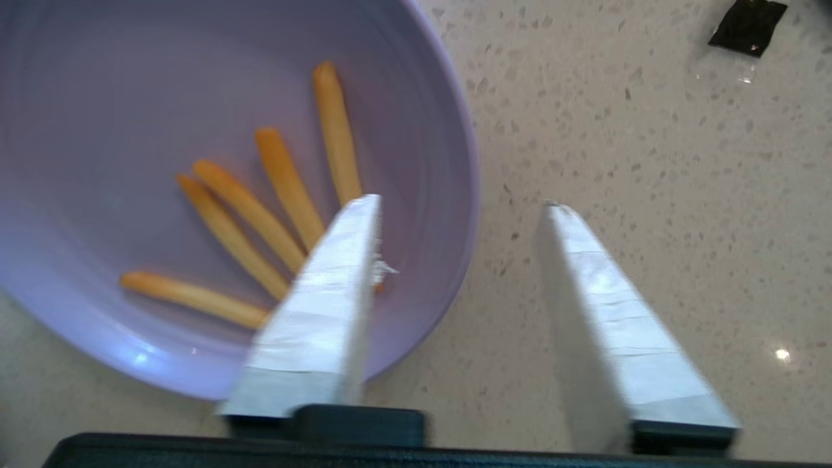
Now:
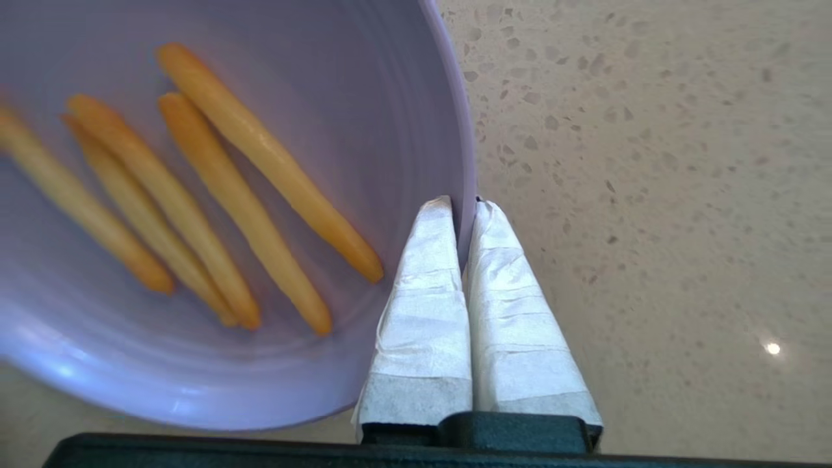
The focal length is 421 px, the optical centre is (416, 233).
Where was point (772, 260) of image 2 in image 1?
[659, 255]
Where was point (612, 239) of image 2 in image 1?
[515, 236]
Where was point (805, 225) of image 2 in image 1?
[682, 223]
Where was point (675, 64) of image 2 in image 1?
[549, 85]
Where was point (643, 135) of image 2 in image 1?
[529, 145]
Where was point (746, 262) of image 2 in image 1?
[636, 256]
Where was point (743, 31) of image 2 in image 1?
[602, 58]
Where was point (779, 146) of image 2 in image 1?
[648, 154]
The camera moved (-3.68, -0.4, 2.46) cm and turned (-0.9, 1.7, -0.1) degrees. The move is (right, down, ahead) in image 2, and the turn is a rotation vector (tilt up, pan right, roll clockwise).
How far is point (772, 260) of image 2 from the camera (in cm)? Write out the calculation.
In image 1: (659, 255)
Lens distortion: small
Corrected for the turn = (659, 255) rotated by (0.9, -1.7, 0.1) degrees = (642, 248)
Shift in x = 642 − 772 = -130 px
Pixels from centre = 642 − 416 = 226 px
Depth = (focal length × move right − pixels from centre × move ahead) ÷ shift = (421 × (-3.68) − 226 × 2.46) ÷ (-130) = (-1549.28 − 555.96) ÷ (-130) = -2105.24 ÷ (-130) = 16.2 cm
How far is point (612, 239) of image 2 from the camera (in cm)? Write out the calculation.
In image 1: (515, 236)
Lens distortion: small
Corrected for the turn = (515, 236) rotated by (0.9, -1.7, 0.1) degrees = (502, 230)
Shift in x = 502 − 612 = -110 px
Pixels from centre = 502 − 416 = 86 px
Depth = (focal length × move right − pixels from centre × move ahead) ÷ shift = (421 × (-3.68) − 86 × 2.46) ÷ (-110) = (-1549.28 − 211.56) ÷ (-110) = -1760.84 ÷ (-110) = 16.0 cm
